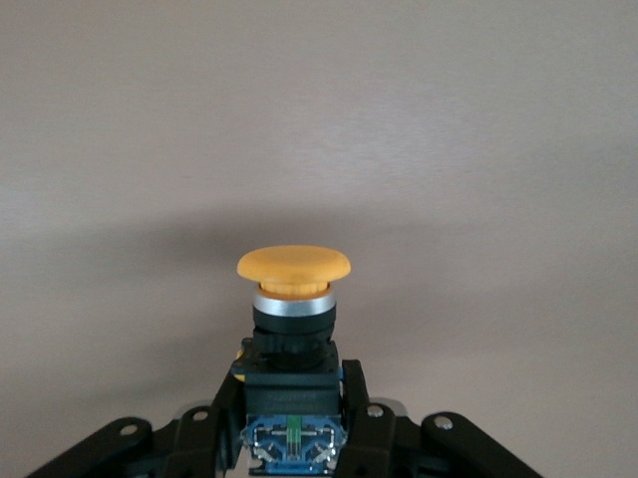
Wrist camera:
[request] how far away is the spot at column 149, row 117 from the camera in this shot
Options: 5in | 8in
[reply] 8in
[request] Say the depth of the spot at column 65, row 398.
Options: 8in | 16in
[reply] 8in
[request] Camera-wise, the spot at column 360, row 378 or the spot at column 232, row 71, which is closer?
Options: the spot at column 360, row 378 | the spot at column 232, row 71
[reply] the spot at column 360, row 378
